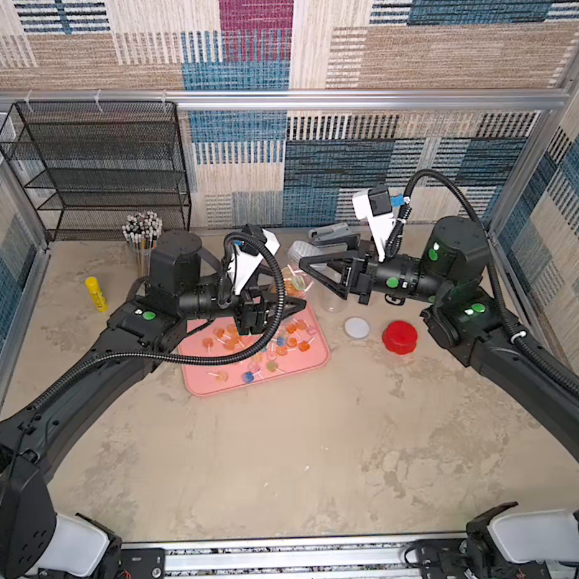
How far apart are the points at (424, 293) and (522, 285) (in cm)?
70.0
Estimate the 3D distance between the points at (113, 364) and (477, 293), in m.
0.463
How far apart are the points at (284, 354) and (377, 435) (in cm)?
24.0
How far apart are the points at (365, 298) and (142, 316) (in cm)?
28.9
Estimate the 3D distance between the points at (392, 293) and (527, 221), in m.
0.703
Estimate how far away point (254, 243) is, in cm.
52.7
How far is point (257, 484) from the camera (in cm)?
84.0
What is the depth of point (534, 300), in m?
1.118
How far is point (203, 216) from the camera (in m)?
1.240
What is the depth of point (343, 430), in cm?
90.4
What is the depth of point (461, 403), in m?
0.932
